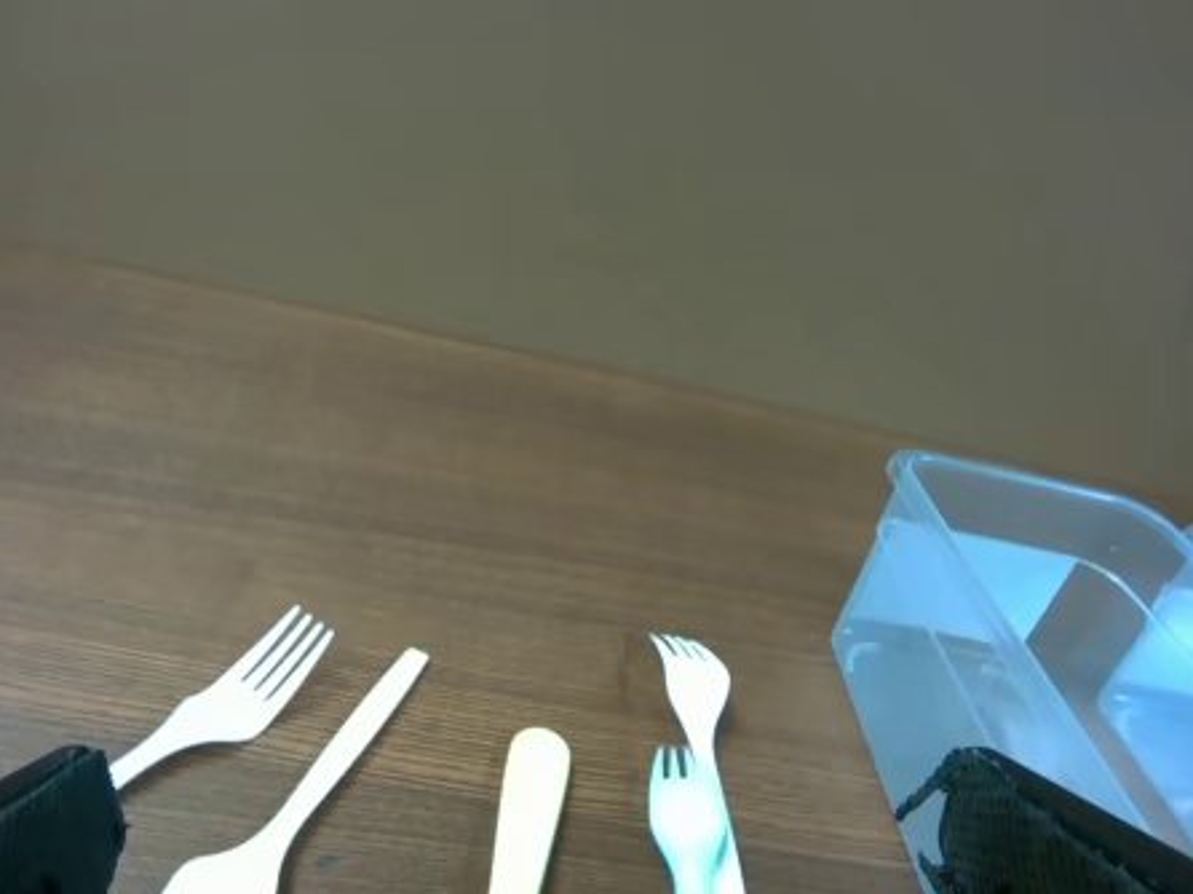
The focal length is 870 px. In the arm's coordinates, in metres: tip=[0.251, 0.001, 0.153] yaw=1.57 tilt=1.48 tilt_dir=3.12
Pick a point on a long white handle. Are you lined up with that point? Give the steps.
Long white handle: at (367, 718)
Going straight down, the gripper lands: below the picture
Error right in the picture: about -0.021 m
Error up in the picture: about 0.158 m
Picture right, in the arm's axes = (cos(yaw), sin(yaw)) = (cos(1.57), sin(1.57)) = (0.001, 1.000)
Picture up, in the arm's axes = (-sin(yaw), cos(yaw)) = (-1.000, 0.001)
Move = error right * picture right + error up * picture up = -0.021 * (0.001, 1.000) + 0.158 * (-1.000, 0.001) = (-0.158, -0.021) m
New position = tip + move = (0.251, 0.001) + (-0.158, -0.021) = (0.093, -0.020) m
Distance to move = sqrt((-0.158)^2 + (-0.021)^2) = 0.159 m
Lined up (within 0.02 m)? 0.159 >= 0.02, so no
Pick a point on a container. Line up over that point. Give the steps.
Container: at (1057, 641)
Going straight down, the gripper lands: below the picture
Error right in the picture: about 0.292 m
Error up in the picture: about 0.249 m
Picture right, in the arm's axes = (cos(yaw), sin(yaw)) = (cos(1.57), sin(1.57)) = (0.001, 1.000)
Picture up, in the arm's axes = (-sin(yaw), cos(yaw)) = (-1.000, 0.001)
Move = error right * picture right + error up * picture up = 0.292 * (0.001, 1.000) + 0.249 * (-1.000, 0.001) = (-0.249, 0.292) m
New position = tip + move = (0.251, 0.001) + (-0.249, 0.292) = (0.002, 0.293) m
Distance to move = sqrt((-0.249)^2 + 0.292^2) = 0.384 m
Lined up before the move (within 0.02 m)? 0.384 >= 0.02, so no
